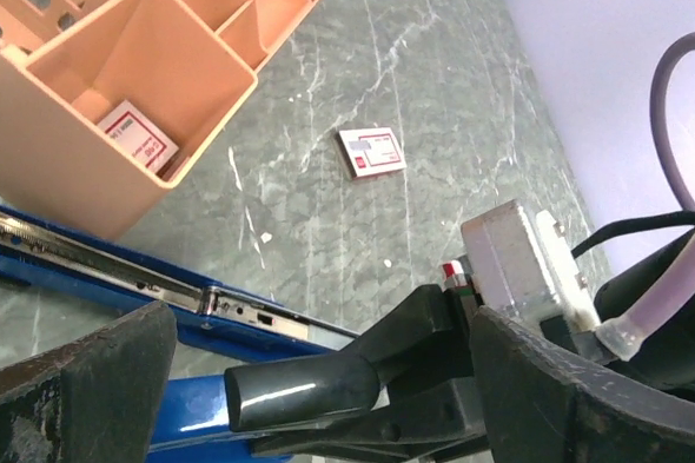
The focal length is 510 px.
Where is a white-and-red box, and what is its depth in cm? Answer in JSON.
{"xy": [372, 147], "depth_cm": 41.8}
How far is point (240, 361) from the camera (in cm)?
28.9
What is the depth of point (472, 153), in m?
0.555
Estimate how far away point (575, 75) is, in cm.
78.8
